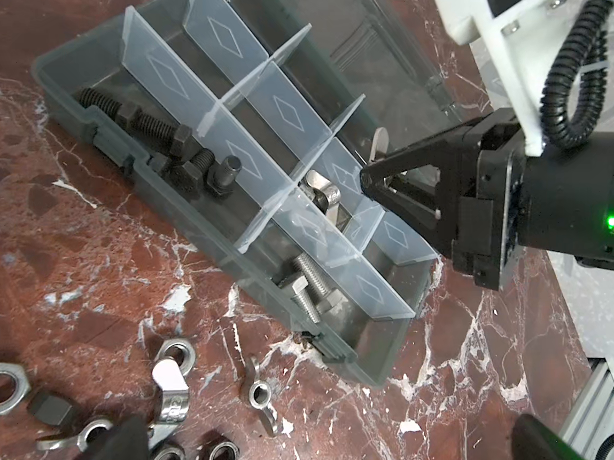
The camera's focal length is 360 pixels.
- Approaching the dark hex nut at x=52, y=408 to sweep it over to the dark screw at x=223, y=172: come at it from the left or right, in camera terms?
- Left
- In the camera image, is it false that the dark screw at x=223, y=172 isn't on the dark hex nut at x=52, y=408's right?
- Yes
